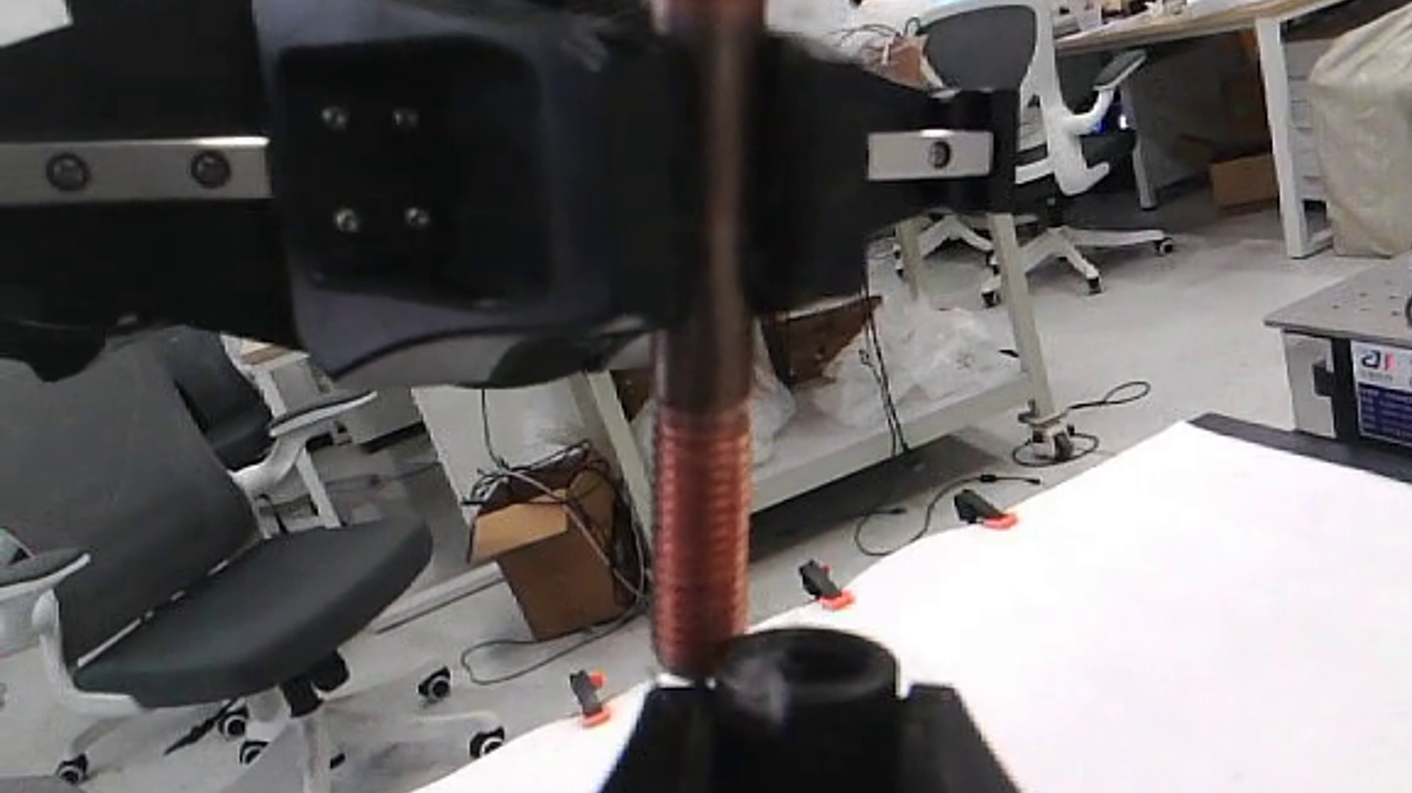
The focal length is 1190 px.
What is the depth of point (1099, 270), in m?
4.18
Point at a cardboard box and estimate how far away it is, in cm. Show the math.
Pixel: (529, 529)
Opposite edges: (533, 488), (569, 633)
Apparent span = √((569 − 533)² + (633 − 488)²) = 149 px
Real span ≈ 33.6 cm
Distance from the camera = focal length × real span ÷ apparent span = 1190 × 33.6 ÷ 149 = 268.3 cm
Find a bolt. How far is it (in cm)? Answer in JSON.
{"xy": [67, 170], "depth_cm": 16.9}
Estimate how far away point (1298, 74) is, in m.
3.62
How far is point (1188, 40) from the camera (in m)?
4.39
